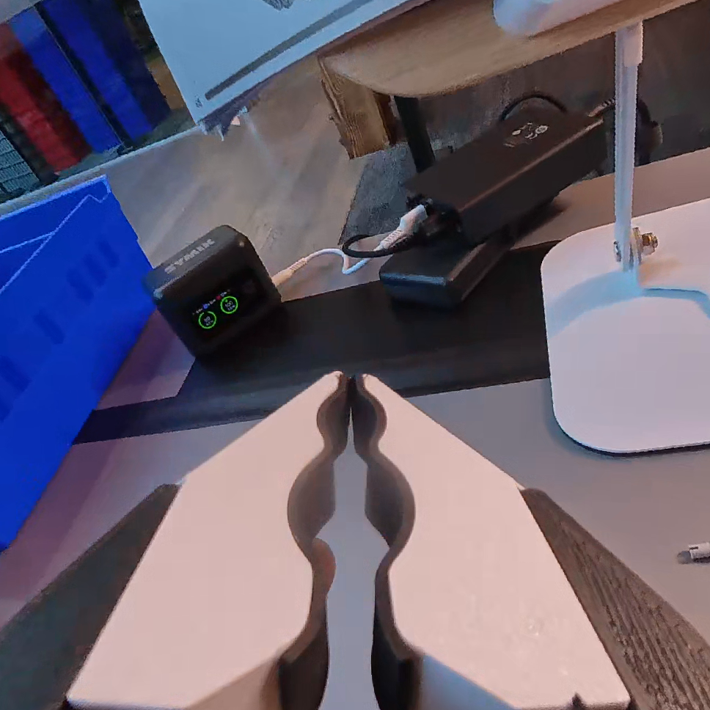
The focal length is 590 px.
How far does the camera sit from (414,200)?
0.387 meters

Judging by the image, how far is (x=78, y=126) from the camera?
4694 millimetres

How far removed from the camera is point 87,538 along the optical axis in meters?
0.324

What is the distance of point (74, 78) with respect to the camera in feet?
14.425

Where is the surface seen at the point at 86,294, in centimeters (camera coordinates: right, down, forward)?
(-19.6, -3.8, 44.1)

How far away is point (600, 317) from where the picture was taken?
296mm

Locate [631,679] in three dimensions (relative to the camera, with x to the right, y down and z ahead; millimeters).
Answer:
(31, 37, 62)

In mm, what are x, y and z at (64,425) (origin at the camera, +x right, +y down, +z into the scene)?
(-198, 53, 399)

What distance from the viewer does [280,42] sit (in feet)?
0.644

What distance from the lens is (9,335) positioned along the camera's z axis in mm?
368

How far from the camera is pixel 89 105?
4.525 meters

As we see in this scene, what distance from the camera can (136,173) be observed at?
3937 mm
